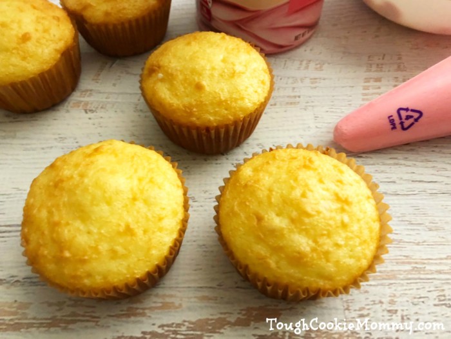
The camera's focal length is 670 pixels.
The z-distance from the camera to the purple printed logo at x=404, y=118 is 30.5 centimetres.
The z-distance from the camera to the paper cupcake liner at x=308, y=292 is 26.0 centimetres.
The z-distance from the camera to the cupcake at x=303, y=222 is 25.7 centimetres.
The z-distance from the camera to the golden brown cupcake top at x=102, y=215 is 26.1 centimetres.
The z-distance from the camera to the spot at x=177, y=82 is 29.9 centimetres.
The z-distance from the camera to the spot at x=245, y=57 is 30.7 centimetres.
